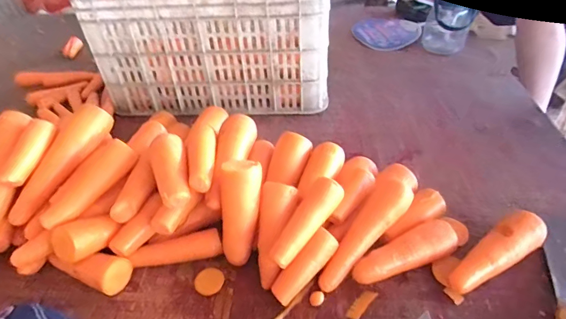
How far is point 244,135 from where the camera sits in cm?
62.0

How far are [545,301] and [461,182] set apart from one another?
22.7 centimetres

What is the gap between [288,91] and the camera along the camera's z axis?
81.6 cm

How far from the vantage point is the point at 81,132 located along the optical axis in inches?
24.02

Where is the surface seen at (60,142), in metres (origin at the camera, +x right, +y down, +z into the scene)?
(-0.354, -0.028, 0.597)

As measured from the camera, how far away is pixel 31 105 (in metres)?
0.870

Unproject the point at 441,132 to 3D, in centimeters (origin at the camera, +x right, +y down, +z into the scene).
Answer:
(32.0, -5.5, 76.0)

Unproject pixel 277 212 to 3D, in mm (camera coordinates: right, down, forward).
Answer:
(-7, 74, 526)

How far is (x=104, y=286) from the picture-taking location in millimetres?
504

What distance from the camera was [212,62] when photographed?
30.60 inches

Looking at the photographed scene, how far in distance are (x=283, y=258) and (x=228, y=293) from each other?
10.3cm

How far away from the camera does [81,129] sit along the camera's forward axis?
2.007ft

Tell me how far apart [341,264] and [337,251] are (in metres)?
0.018

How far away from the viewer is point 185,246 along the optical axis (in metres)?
0.565

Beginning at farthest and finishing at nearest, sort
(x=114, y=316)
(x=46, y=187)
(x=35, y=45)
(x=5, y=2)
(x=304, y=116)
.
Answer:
1. (x=5, y=2)
2. (x=35, y=45)
3. (x=304, y=116)
4. (x=46, y=187)
5. (x=114, y=316)

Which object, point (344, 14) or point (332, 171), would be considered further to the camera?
point (344, 14)

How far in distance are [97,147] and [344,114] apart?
496 millimetres

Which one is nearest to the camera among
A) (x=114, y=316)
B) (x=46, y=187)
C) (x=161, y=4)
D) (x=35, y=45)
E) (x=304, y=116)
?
(x=114, y=316)

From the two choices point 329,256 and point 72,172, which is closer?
point 329,256

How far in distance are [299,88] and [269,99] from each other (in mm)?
72

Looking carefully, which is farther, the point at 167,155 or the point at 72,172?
the point at 72,172

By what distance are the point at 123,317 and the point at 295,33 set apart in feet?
1.855

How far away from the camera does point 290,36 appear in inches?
29.00
